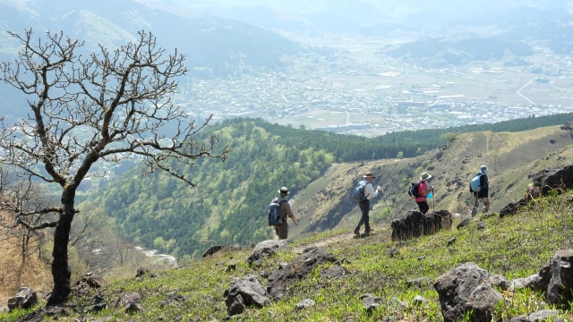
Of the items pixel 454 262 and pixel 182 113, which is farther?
pixel 182 113

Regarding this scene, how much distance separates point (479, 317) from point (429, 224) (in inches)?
477

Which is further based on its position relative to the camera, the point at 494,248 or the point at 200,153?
the point at 200,153

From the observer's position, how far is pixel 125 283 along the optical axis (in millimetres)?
18828

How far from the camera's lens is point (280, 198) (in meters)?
21.7

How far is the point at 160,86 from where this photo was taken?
16.8m

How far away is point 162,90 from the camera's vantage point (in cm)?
1706

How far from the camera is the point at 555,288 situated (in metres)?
6.81

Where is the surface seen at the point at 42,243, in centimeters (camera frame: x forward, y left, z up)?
(3681, 1926, -654)

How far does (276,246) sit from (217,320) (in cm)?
813

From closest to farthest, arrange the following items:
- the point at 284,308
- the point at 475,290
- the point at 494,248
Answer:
the point at 475,290, the point at 284,308, the point at 494,248

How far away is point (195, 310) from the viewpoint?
12.4 m

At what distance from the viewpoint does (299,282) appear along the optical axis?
12578 mm

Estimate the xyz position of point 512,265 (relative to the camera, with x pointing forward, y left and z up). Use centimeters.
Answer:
(1048, -508, -234)

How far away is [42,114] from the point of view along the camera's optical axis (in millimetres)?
18875

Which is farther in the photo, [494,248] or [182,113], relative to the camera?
[182,113]

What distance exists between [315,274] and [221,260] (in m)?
8.83

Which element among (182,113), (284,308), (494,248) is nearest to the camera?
(284,308)

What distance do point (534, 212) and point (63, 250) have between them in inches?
665

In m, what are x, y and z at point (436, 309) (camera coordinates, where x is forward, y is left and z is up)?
(7.91, -2.54, -2.53)

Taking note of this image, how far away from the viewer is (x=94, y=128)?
18.4 m

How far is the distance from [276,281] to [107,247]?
65.4 m

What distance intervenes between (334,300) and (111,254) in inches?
2709
